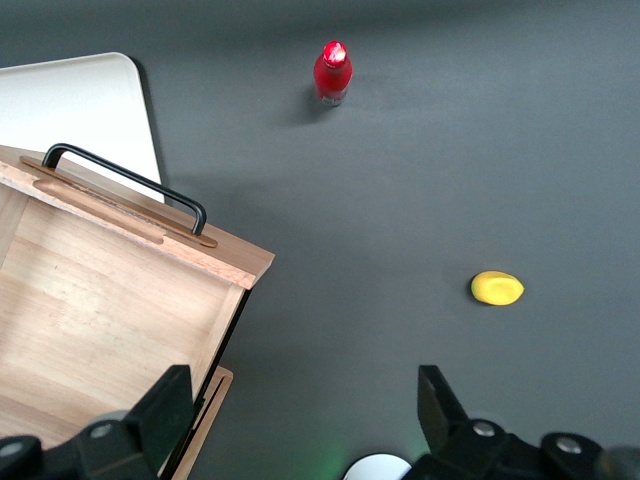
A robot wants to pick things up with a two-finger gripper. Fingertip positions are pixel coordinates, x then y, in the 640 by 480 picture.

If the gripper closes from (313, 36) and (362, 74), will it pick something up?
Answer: Yes

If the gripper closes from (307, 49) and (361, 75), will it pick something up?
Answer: Yes

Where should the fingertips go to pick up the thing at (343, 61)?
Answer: [[313, 63], [356, 69]]

